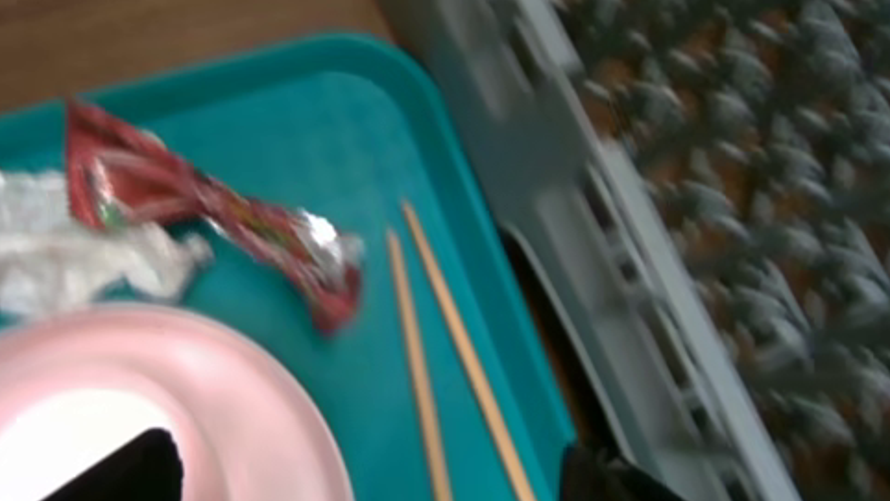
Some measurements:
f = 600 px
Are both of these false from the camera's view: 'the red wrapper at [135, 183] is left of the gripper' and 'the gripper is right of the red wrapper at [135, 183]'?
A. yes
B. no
B
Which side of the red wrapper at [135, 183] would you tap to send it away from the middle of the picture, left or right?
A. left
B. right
B
